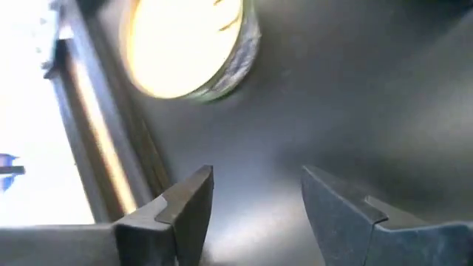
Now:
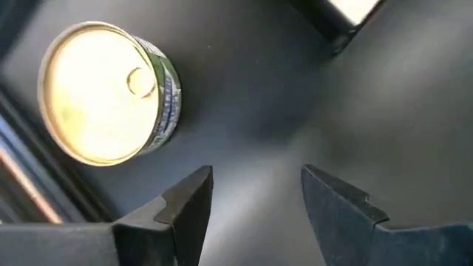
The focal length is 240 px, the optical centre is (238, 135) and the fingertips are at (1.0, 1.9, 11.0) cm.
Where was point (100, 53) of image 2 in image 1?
out of view
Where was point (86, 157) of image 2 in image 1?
[145, 88]
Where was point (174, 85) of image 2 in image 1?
[256, 28]
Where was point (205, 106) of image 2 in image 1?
[277, 61]
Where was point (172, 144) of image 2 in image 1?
[234, 98]
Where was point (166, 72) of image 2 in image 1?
[252, 9]
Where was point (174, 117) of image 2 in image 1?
[245, 67]
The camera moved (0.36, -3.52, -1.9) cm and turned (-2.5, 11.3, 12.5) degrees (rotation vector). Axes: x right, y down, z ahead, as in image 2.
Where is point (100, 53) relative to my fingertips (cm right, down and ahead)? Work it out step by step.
Match in image 1: out of view, so can't triangulate
Depth ≈ 13.7 cm
Right of the camera = (x - centre x) * depth / focal length = (100 - 238) * 13.7 / 240 = -7.9 cm
Down from the camera = (y - centre y) * depth / focal length = (53 - 135) * 13.7 / 240 = -4.7 cm
Offset = (right, down, depth) - fingertips = (-7.9, -4.7, 13.7) - (1.0, 1.9, 11.0) = (-8.9, -6.6, 2.7) cm
Would closing now pinch that exact spot? no
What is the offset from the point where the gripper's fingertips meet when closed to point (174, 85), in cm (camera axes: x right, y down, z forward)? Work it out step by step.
Match in image 1: (256, 28)
Lens distortion: small
With the camera's turn undone = (256, 28) rotated by (2.5, -11.3, -12.5) degrees = (183, 17)
Disparity in y = 17 - 85 = -68 px
Pixels from centre = 17 - 135 = -118 px
Depth = (focal length * move down - pixels from centre * move ahead) / disparity = (240 * (-3.52) - (-118) * (-1.9)) / (-68) = (-844.8 - 224.2) / (-68) = -1069 / (-68) = 15.7 cm
Right of the camera = (x - centre x) * depth / focal length = (174 - 238) * 15.7 / 240 = -4.2 cm
Down from the camera = (y - centre y) * depth / focal length = (85 - 135) * 15.7 / 240 = -3.3 cm
Offset = (right, down, depth) - fingertips = (-4.2, -3.3, 15.7) - (1.0, 1.9, 11.0) = (-5.2, -5.2, 4.7) cm
Would closing now pinch that exact spot? no
